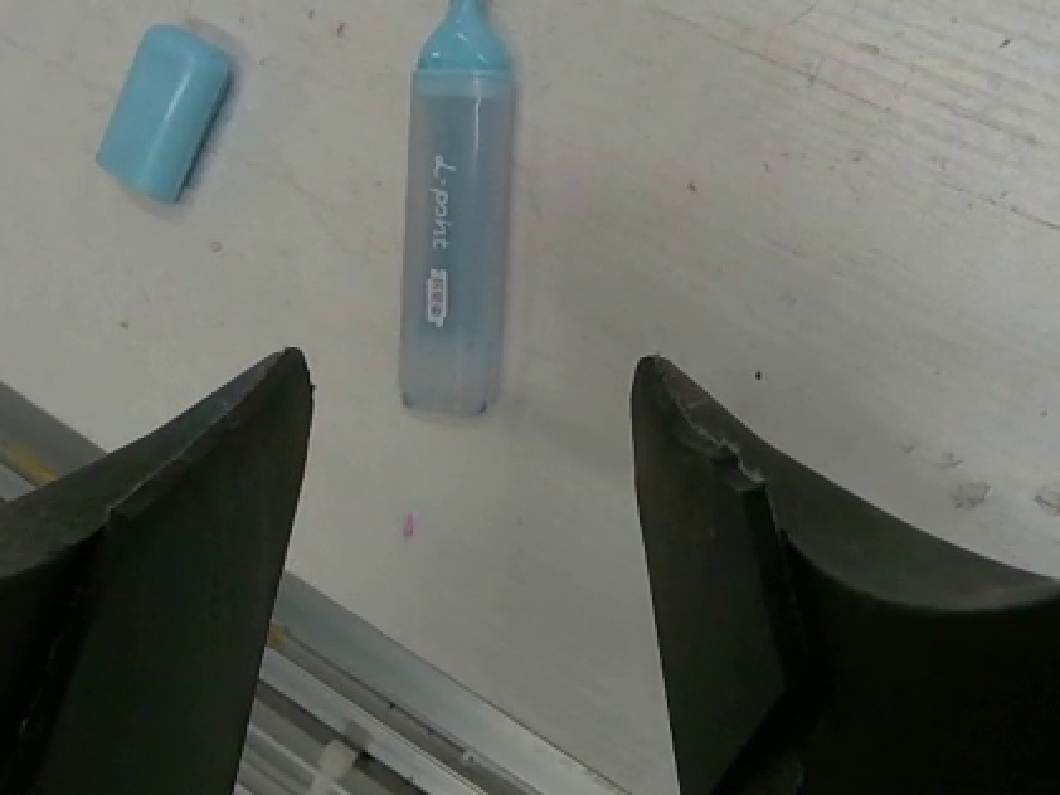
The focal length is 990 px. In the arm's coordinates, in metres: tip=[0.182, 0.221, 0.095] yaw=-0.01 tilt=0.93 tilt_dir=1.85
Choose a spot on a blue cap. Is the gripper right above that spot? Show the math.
Blue cap: at (174, 86)
Spot straight below the gripper: (609, 342)
Error right in the image ≈ -0.105 m
Error up in the image ≈ 0.060 m
Image right, in the arm's axes = (cos(yaw), sin(yaw)) = (cos(-0.01), sin(-0.01)) = (1.000, -0.010)
Image up, in the arm's axes = (-sin(yaw), cos(yaw)) = (0.010, 1.000)
Move = error right × image right + error up × image up = -0.105 × (1.000, -0.010) + 0.060 × (0.010, 1.000) = (-0.104, 0.061) m
Target = tip + move = (0.182, 0.221) + (-0.104, 0.061) = (0.078, 0.282) m
Distance to move = √((-0.104)² + 0.061²) = 0.121 m
Lined up (within 0.02 m)? 0.121 ≥ 0.02, so no
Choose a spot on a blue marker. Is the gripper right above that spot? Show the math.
Blue marker: at (462, 129)
Spot straight below the gripper: (609, 342)
Error right in the image ≈ -0.030 m
Error up in the image ≈ 0.047 m
Image right, in the arm's axes = (cos(yaw), sin(yaw)) = (cos(-0.01), sin(-0.01)) = (1.000, -0.010)
Image up, in the arm's axes = (-sin(yaw), cos(yaw)) = (0.010, 1.000)
Move = error right × image right + error up × image up = -0.030 × (1.000, -0.010) + 0.047 × (0.010, 1.000) = (-0.030, 0.047) m
Target = tip + move = (0.182, 0.221) + (-0.030, 0.047) = (0.152, 0.268) m
Distance to move = √((-0.030)² + 0.047²) = 0.056 m
Lined up (within 0.02 m)? 0.056 ≥ 0.02, so no
